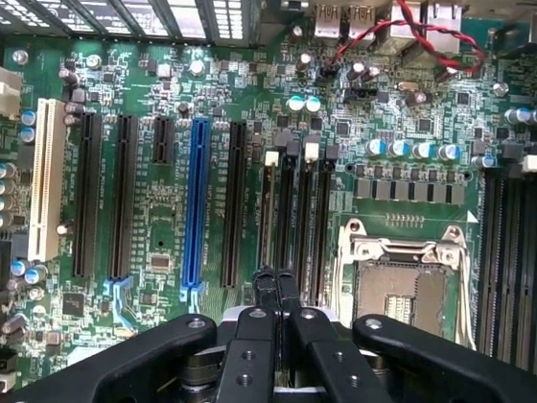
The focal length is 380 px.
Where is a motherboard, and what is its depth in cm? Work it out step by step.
Pixel: (179, 168)
Opposite edges: (5, 211), (485, 189)
Size in pixels = √((485 - 5)² + (211 - 189)²) = 481 px
Physical size ≈ 26.8 cm
Depth = focal length · physical size / size in pixels = 380 · 26.8 / 481 = 21.2 cm
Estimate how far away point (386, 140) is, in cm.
20.9
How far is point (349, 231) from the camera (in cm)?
20.8
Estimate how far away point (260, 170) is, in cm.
21.0
